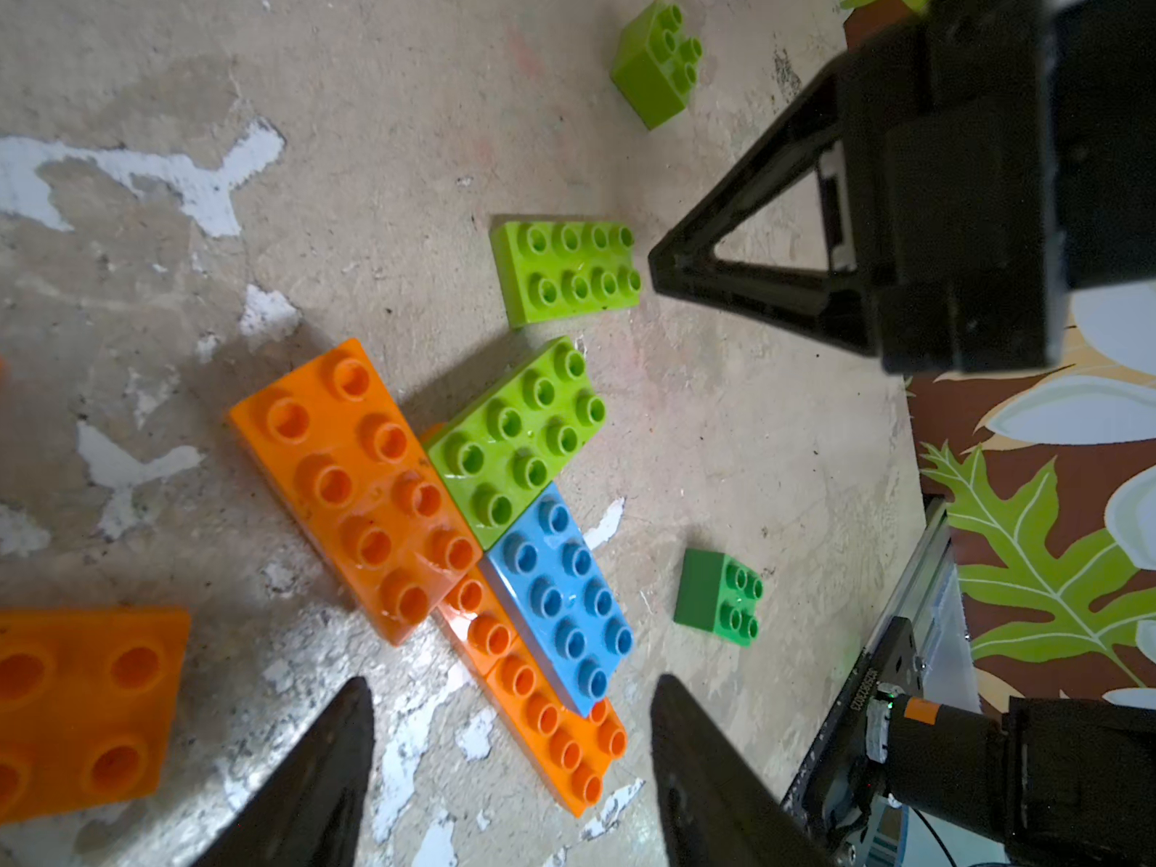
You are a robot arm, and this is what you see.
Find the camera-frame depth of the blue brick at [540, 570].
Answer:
148 millimetres.
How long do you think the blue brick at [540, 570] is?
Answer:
62 millimetres.
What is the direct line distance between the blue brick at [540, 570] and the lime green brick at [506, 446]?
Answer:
37 millimetres.
